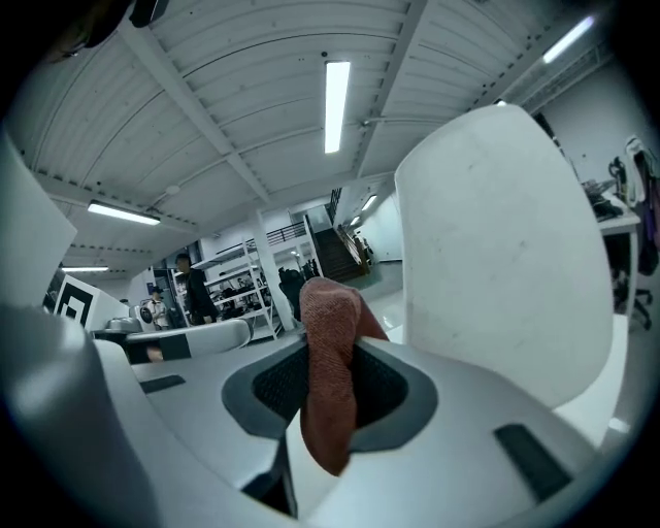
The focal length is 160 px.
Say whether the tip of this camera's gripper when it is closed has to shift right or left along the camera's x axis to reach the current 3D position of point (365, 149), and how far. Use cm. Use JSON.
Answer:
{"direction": "right", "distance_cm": 59.1}

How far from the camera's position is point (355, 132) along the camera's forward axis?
79.64 inches

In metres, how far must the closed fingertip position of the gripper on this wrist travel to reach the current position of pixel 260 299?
2.769

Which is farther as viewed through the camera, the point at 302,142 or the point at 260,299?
the point at 260,299

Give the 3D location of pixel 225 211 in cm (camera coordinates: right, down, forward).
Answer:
(-237.1, -108.8, 300.1)

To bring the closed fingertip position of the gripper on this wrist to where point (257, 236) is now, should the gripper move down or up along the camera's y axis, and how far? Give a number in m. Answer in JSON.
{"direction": "up", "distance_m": 0.551}

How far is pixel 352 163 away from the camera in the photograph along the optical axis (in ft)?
9.496

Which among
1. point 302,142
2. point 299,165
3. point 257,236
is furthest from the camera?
point 257,236

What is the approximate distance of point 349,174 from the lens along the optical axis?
124.77 inches

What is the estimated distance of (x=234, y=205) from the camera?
2.962 metres

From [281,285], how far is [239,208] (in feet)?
6.743

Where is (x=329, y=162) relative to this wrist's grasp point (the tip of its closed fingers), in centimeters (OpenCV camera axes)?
(-3.2, -191.1, 255.2)

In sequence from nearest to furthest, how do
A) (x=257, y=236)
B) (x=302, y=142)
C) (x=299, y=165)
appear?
(x=302, y=142) < (x=299, y=165) < (x=257, y=236)

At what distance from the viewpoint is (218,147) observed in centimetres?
130.9

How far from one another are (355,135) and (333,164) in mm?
758

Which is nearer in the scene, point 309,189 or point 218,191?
point 218,191

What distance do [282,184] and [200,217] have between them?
6.415 feet

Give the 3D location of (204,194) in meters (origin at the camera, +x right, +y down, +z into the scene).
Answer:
(-2.238, -1.170, 2.176)

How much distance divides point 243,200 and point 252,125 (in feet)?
5.965

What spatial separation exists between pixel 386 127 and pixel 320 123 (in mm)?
1111

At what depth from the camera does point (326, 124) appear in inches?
52.57

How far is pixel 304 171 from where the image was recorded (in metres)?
2.722

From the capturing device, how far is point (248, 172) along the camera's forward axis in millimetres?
2059

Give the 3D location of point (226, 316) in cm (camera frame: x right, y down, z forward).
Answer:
(-213.5, 112.9, 271.3)

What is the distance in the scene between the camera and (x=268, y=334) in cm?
257.2

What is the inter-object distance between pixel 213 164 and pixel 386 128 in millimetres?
2610
